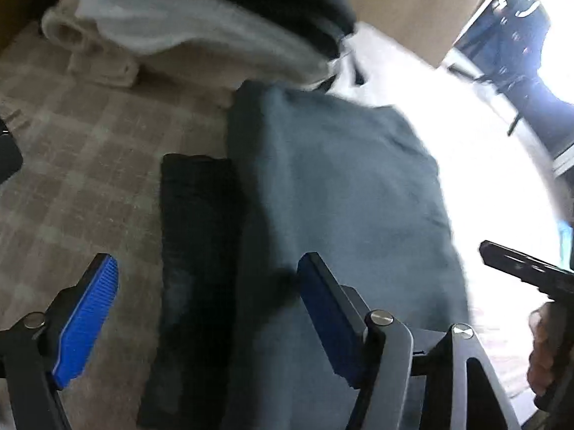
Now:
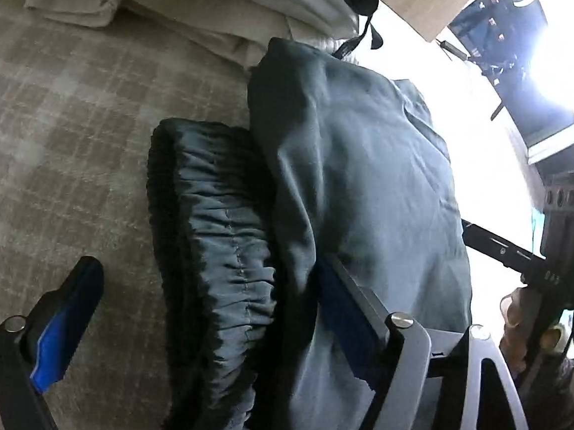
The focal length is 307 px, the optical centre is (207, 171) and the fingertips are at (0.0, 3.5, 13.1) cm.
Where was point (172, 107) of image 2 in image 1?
[182, 148]
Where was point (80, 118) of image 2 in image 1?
[112, 156]
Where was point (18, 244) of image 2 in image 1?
[64, 243]
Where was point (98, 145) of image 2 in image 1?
[125, 175]
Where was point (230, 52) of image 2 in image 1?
[227, 102]
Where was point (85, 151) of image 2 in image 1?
[116, 180]
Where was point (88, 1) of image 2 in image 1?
[116, 67]
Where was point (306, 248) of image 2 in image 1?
[278, 254]
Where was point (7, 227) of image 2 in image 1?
[57, 231]
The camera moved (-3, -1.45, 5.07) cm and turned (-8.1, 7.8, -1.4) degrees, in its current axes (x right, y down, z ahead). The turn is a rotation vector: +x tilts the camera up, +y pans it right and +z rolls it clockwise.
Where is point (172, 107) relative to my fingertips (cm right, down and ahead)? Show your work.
Match in image 1: (182, 148)
Lens distortion: small
Without the rotation = (182, 148) rotated by (8.1, -7.8, 1.4) degrees = (139, 101)
Parallax in x = 139 - 172 = -33 px
Pixels from centre = 139 - 207 = -68 px
Depth = (focal length * move right - pixels from centre * move ahead) / parallax = (307 * (-3) - (-68) * 5.07) / (-33) = (-921 - (-344.76)) / (-33) = -576.24 / (-33) = 17.5 cm
Right of the camera = (x - centre x) * depth / focal length = (172 - 207) * 17.5 / 307 = -2.0 cm
Down from the camera = (y - centre y) * depth / focal length = (107 - 171) * 17.5 / 307 = -3.6 cm
From the fingertips = (right, down, depth) - fingertips = (-2.0, -3.6, 17.5) - (0.0, 3.5, 13.1) = (-2.0, -7.1, 4.4) cm
Between the fingers? no
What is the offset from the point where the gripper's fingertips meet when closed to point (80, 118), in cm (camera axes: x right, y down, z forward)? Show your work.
Match in image 1: (112, 156)
Lens distortion: too large to triangulate
Depth: about 15.4 cm
Right of the camera: about -6.9 cm
Down from the camera: about -2.8 cm
From the fingertips = (right, down, depth) - fingertips = (-6.9, -2.8, 15.4) - (0.0, 3.5, 13.1) = (-6.9, -6.3, 2.3) cm
Between the fingers? no
